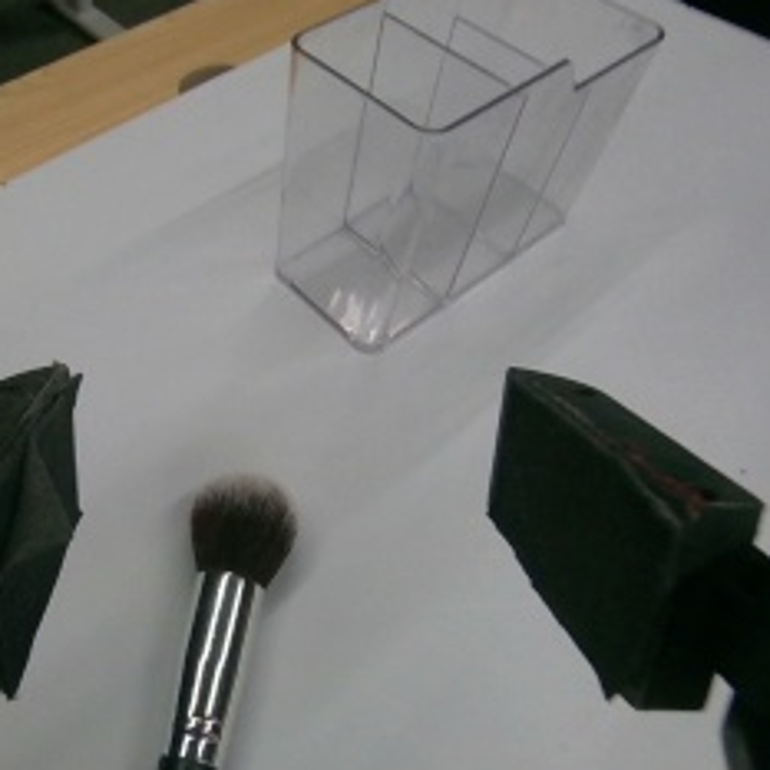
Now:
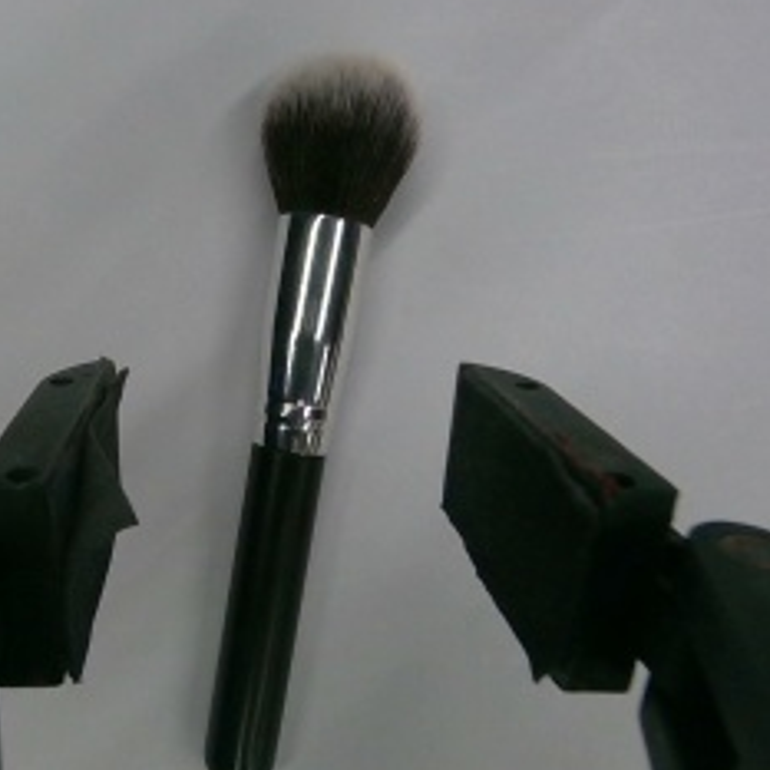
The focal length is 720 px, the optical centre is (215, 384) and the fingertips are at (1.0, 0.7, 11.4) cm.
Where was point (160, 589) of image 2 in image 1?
out of view
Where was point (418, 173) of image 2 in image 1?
[299, 559]
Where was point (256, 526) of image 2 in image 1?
out of view
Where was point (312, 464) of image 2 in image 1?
out of view
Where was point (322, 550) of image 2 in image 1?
out of view
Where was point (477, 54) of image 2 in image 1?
[339, 484]
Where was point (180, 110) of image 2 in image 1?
[134, 502]
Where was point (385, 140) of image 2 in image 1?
[270, 525]
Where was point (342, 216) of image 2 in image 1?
[242, 575]
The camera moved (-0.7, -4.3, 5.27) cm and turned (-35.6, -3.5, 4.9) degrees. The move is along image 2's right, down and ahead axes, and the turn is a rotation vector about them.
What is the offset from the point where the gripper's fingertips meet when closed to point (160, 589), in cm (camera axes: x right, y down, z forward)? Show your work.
Match in image 1: out of view, so can't triangulate
Depth by eye ≈ 17.4 cm
Right of the camera = (x − centre x) × depth ÷ focal length = (160 − 215) × 17.4 ÷ 720 = -1.3 cm
Down from the camera = (y − centre y) × depth ÷ focal length = (589 − 384) × 17.4 ÷ 720 = 5.0 cm
Offset = (right, down, depth) − fingertips = (-1.3, 5.0, 17.4) − (1.0, 0.7, 11.4) = (-2.3, 4.3, 6.0) cm
Is that point where the fingertips would close? no
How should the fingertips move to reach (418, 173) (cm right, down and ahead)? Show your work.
Match in image 1: (299, 559)
Lens distortion: small
With the camera's turn undone = (299, 559) rotated by (35.6, 3.5, -4.9) degrees = (346, 83)
Shift in y = 83 − 173 = -90 px
Pixels from centre = 83 − 384 = -301 px
Depth = (focal length × move down − pixels from centre × move ahead) ÷ shift = (720 × (-4.3) − (-301) × 5.27) ÷ (-90) = (-3096 − (-1586.27)) ÷ (-90) = -1509.73 ÷ (-90) = 16.8 cm
Right of the camera = (x − centre x) × depth ÷ focal length = (418 − 215) × 16.8 ÷ 720 = 4.7 cm
Down from the camera = (y − centre y) × depth ÷ focal length = (173 − 384) × 16.8 ÷ 720 = -4.9 cm
Offset = (right, down, depth) − fingertips = (4.7, -4.9, 16.8) − (1.0, 0.7, 11.4) = (3.7, -5.6, 5.4) cm
Is that point where the fingertips would close? no
